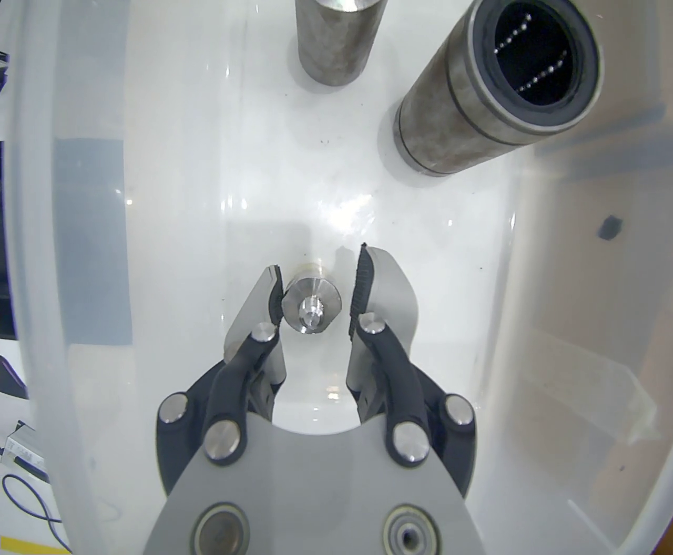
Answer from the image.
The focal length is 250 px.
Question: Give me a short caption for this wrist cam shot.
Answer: Gripper reaching for a small metal part

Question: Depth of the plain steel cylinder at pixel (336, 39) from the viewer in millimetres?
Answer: 99 mm

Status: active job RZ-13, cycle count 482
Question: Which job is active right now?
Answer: RZ-13

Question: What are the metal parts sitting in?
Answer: A white plastic bin

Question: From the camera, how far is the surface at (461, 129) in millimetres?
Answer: 86 mm

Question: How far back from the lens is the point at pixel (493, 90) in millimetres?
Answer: 70 mm

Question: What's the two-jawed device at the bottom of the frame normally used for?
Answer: Gripping and picking up objects

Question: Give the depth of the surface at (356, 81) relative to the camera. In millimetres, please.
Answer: 134 mm

